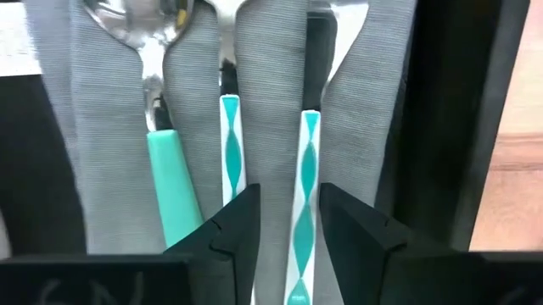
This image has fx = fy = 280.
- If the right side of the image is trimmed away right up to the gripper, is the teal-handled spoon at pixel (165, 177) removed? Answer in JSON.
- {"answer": "no"}
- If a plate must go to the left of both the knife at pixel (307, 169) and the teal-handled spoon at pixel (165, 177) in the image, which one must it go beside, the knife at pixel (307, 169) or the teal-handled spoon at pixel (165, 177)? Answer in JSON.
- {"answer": "the teal-handled spoon"}
